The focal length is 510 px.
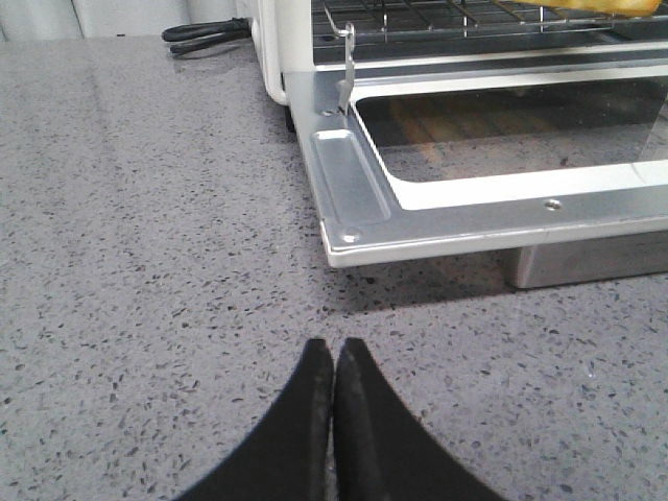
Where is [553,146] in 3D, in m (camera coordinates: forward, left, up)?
(0.299, -0.126, 0.048)

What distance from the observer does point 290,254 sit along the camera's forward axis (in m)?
0.222

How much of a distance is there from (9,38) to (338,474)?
59.7 cm

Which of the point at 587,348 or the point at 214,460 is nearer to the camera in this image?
the point at 214,460

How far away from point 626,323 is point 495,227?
0.060m

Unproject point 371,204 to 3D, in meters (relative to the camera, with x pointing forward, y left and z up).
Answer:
(0.187, -0.013, 0.009)

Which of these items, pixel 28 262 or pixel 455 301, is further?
pixel 28 262

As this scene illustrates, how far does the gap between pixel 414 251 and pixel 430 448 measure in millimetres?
100

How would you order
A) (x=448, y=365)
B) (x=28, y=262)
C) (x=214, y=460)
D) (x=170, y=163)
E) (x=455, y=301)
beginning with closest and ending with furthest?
(x=214, y=460) < (x=448, y=365) < (x=455, y=301) < (x=28, y=262) < (x=170, y=163)

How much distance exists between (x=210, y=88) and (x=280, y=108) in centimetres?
7.3

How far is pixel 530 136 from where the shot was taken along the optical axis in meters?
0.311

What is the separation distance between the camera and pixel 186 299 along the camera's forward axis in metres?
0.200

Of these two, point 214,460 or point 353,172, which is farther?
point 353,172

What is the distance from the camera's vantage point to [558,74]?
0.295 metres

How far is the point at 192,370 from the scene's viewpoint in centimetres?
17.2

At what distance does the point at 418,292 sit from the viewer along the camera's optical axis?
0.652 ft

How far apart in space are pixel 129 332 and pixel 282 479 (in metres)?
0.140

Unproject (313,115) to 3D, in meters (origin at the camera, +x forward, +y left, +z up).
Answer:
(0.247, 0.010, 0.055)

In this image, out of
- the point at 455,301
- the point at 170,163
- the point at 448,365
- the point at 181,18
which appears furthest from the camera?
the point at 181,18

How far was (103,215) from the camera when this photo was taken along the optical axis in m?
0.252

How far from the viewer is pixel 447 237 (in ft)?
0.558

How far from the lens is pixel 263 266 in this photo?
0.215 m

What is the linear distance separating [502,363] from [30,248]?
0.203m
